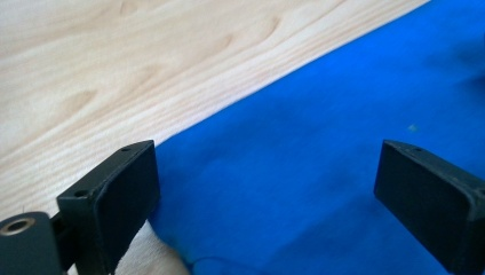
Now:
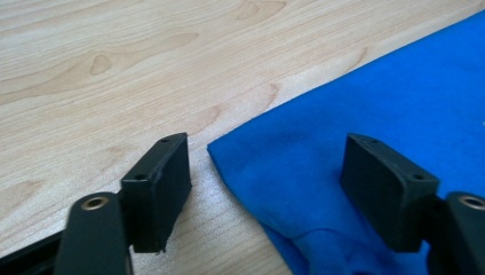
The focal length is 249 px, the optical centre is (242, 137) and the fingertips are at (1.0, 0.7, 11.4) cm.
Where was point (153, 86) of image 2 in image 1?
[174, 23]
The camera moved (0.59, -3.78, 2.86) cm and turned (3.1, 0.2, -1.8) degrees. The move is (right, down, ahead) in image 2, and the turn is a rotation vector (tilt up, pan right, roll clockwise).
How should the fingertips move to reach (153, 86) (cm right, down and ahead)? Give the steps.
Same point in image 1: (174, 23)
Lens distortion: small
Corrected for the turn = (174, 23) rotated by (-3.1, -0.2, 1.8) degrees = (178, 37)
Shift in y = 37 - 86 = -49 px
Pixels from centre = 37 - 137 = -100 px
Depth = (focal length * move down - pixels from centre * move ahead) / shift = (249 * (-3.78) - (-100) * 2.86) / (-49) = (-941.22 - (-286)) / (-49) = -655.22 / (-49) = 13.4 cm
Right of the camera = (x - centre x) * depth / focal length = (153 - 242) * 13.4 / 249 = -4.8 cm
Down from the camera = (y - centre y) * depth / focal length = (86 - 137) * 13.4 / 249 = -2.7 cm
Offset = (right, down, depth) - fingertips = (-4.8, -2.7, 13.4) - (1.0, 0.7, 11.4) = (-5.8, -3.4, 2.0) cm
Between the fingers? no
